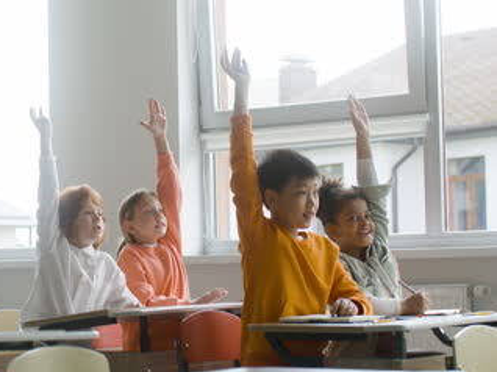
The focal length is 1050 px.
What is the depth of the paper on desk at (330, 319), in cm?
296.9
